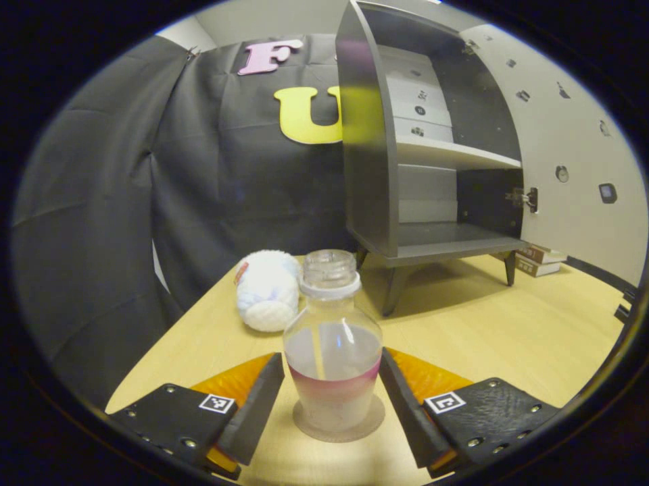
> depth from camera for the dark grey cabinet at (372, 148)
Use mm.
Estimated at 323 millimeters.
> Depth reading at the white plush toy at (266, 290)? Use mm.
Close to 321 millimeters.
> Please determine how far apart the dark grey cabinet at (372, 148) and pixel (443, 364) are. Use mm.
It comes to 392 millimeters.
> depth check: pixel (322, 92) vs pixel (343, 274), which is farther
Pixel (322, 92) is more distant.
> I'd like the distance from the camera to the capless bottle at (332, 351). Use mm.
I'd estimate 102 millimeters.
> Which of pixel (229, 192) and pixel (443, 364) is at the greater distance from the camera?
That would be pixel (229, 192).
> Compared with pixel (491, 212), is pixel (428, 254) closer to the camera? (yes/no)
yes
